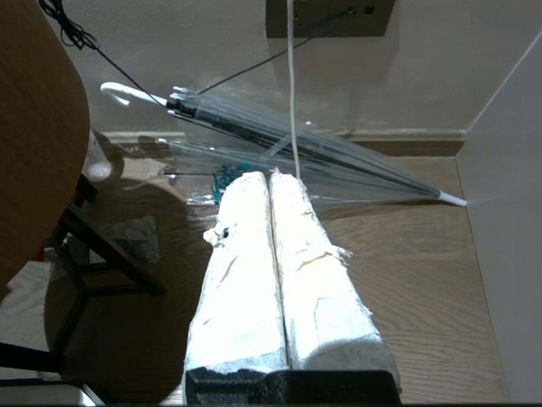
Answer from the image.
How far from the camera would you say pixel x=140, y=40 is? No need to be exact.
About 0.59 m.

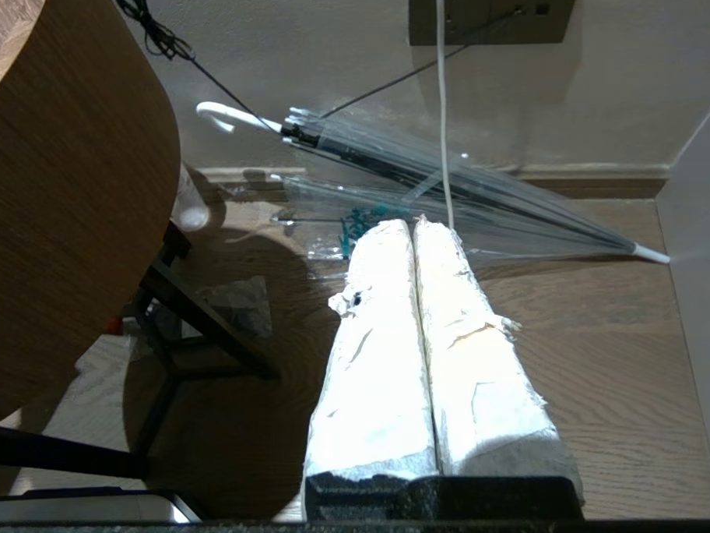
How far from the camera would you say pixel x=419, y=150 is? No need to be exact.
About 0.71 m.

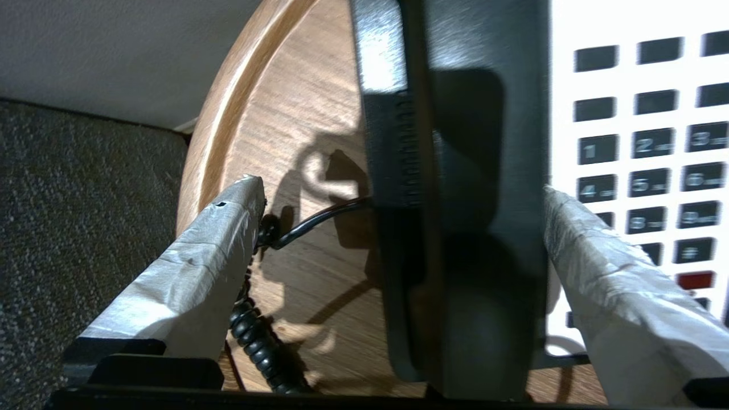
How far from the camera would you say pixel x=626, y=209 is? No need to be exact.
About 0.14 m.

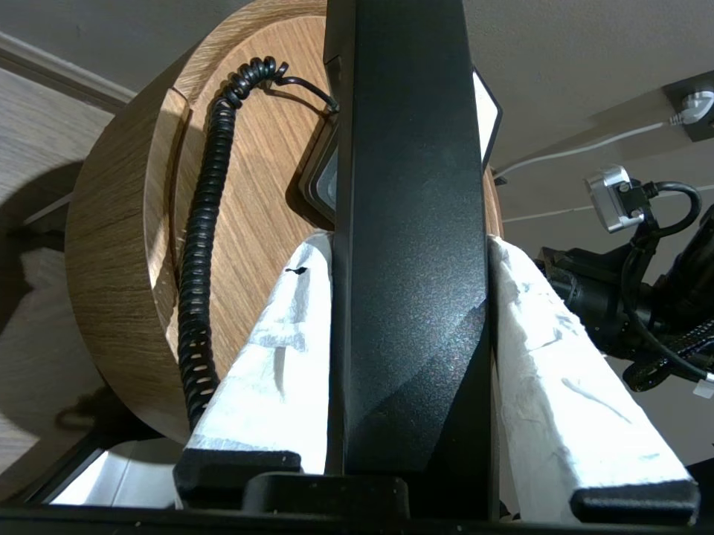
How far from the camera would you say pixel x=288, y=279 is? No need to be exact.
About 0.09 m.

